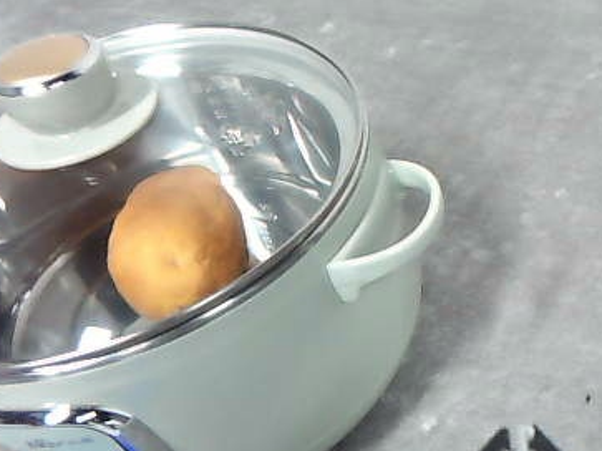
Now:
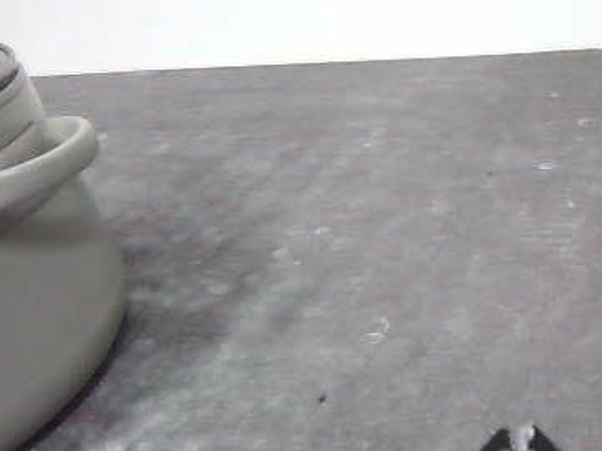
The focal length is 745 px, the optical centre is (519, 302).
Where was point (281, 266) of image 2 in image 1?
[530, 235]
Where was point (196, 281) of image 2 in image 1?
[458, 241]
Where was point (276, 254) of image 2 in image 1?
[523, 219]
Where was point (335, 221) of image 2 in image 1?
[572, 183]
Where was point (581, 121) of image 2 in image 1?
out of view
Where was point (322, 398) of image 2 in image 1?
[588, 398]
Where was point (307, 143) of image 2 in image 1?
[530, 66]
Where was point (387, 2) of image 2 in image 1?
out of view
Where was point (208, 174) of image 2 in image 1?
[441, 99]
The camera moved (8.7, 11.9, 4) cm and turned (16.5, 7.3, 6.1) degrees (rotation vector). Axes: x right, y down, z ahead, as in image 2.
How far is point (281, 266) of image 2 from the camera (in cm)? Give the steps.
Same point in image 1: (530, 235)
Lens distortion: small
Without the rotation = (530, 235) rotated by (-16.5, -7.3, -6.1) degrees = (438, 456)
Shift in y = 456 − 266 = 190 px
Pixels from centre = 456 − 302 = 154 px
Depth = (focal length × move down − pixels from centre × move ahead) ÷ shift = (745 × 11.9 − 154 × 4) ÷ 190 = (8865.5 − 616) ÷ 190 = 8249.5 ÷ 190 = 43.4 cm
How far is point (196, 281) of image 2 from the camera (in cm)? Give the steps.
Same point in image 1: (458, 241)
Lens distortion: small
Without the rotation = (458, 241) rotated by (-16.5, -7.3, -6.1) degrees = (364, 471)
Shift in y = 471 − 281 = 190 px
Pixels from centre = 471 − 302 = 169 px
Depth = (focal length × move down − pixels from centre × move ahead) ÷ shift = (745 × 11.9 − 169 × 4) ÷ 190 = (8865.5 − 676) ÷ 190 = 8189.5 ÷ 190 = 43.1 cm
